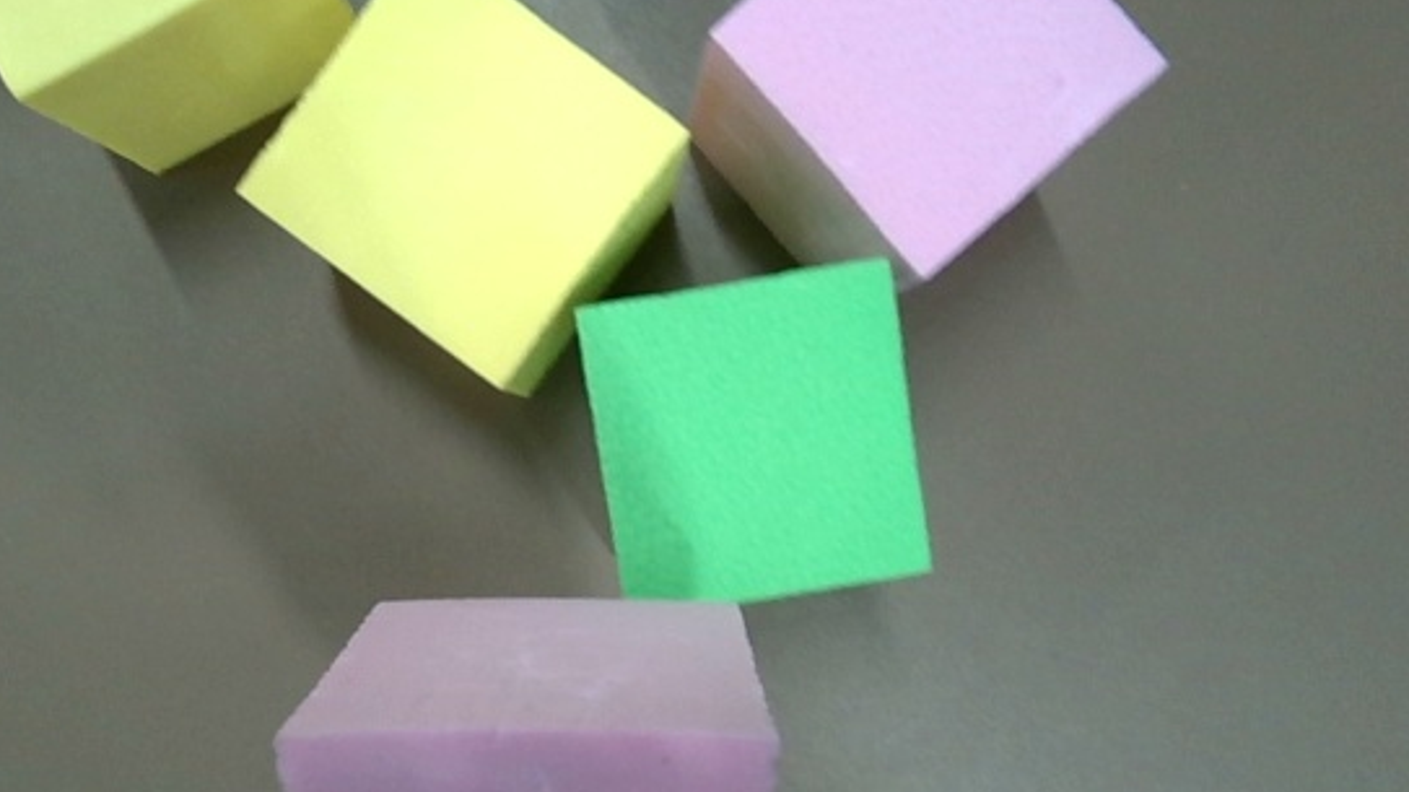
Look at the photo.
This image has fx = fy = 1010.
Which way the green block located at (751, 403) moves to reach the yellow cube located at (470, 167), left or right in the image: left.
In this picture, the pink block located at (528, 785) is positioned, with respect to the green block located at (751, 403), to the left.
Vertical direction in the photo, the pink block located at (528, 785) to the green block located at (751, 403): up.
